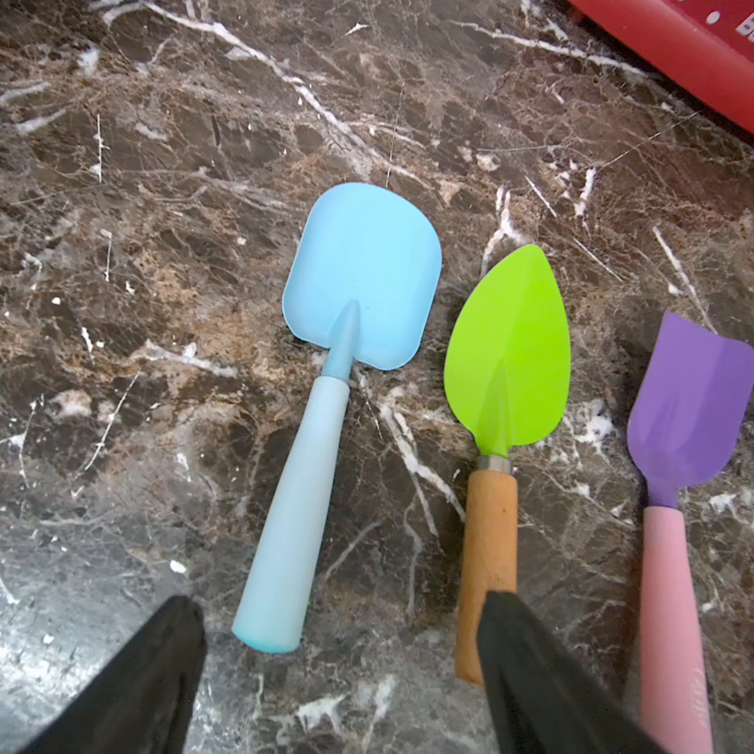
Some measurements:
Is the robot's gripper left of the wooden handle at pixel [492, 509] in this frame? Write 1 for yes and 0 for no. 1
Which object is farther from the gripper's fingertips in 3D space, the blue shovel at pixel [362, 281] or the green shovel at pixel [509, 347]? The green shovel
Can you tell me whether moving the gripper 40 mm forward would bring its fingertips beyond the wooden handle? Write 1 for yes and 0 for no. 0
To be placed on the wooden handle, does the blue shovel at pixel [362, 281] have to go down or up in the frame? Down
